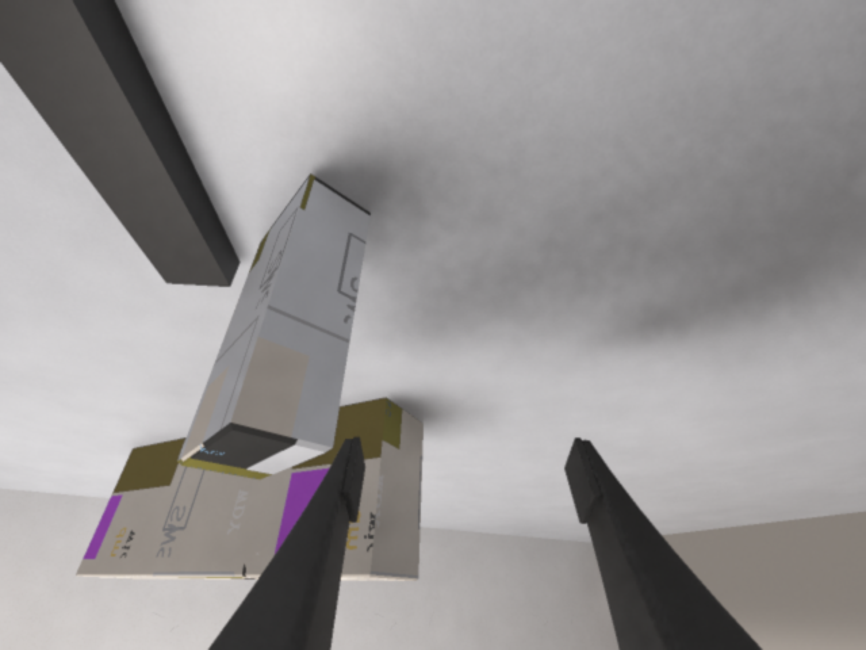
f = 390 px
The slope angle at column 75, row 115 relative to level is 0 deg.
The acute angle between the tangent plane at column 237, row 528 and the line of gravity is 0 deg.
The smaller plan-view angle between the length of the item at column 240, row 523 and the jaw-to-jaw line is 26 deg.
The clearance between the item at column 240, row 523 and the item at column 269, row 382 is 9.2 cm.
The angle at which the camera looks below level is 34 deg.
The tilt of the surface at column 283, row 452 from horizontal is 0 deg.
